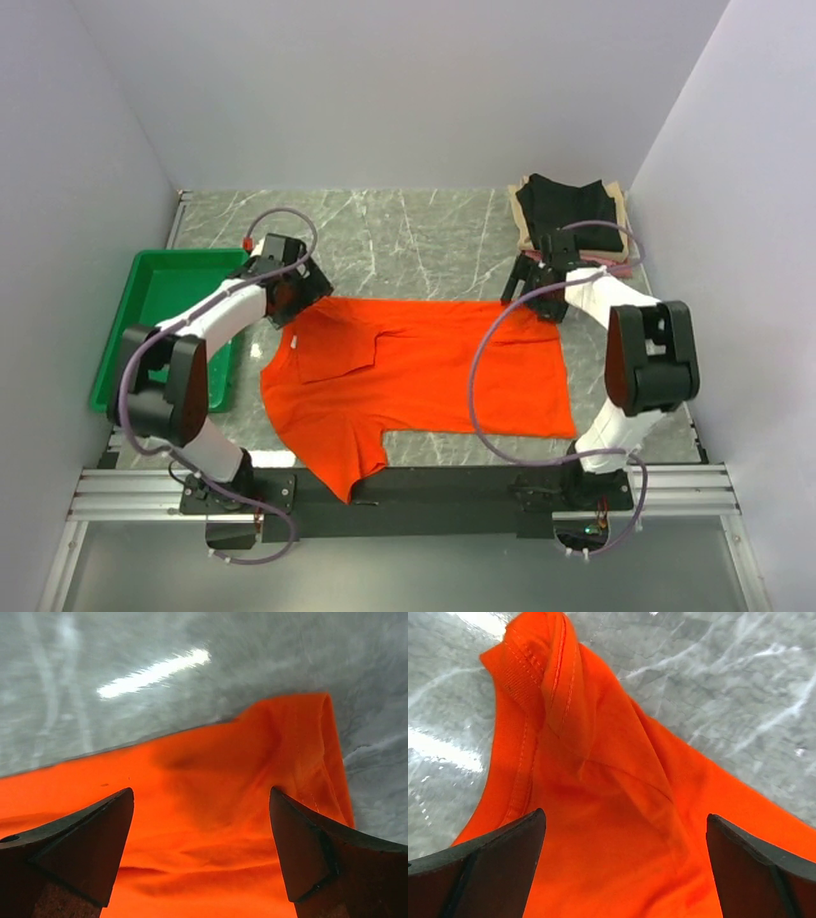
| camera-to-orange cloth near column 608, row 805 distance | 20 cm. |
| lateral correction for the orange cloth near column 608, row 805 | Left. |
